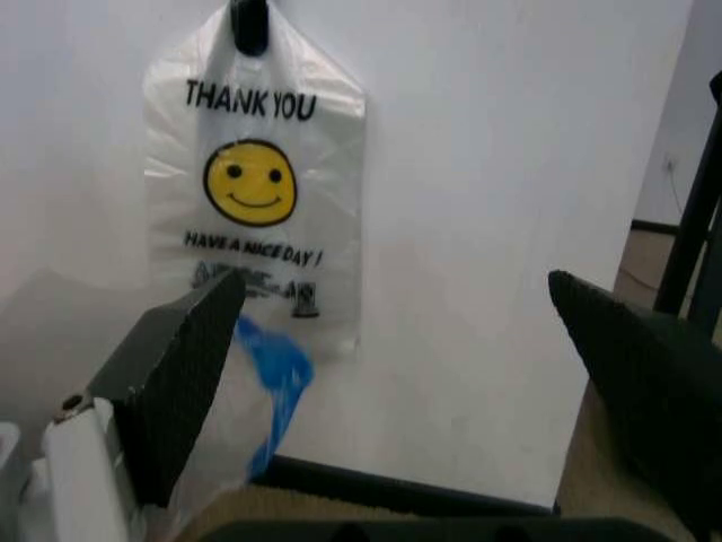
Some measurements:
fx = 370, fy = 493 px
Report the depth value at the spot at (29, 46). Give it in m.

0.501 m

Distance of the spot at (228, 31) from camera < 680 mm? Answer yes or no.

yes

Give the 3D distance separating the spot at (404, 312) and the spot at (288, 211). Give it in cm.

19.9 cm

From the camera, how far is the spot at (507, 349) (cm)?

54.1 cm

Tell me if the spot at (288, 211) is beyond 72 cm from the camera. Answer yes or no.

no

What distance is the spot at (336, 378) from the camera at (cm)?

58.3 cm

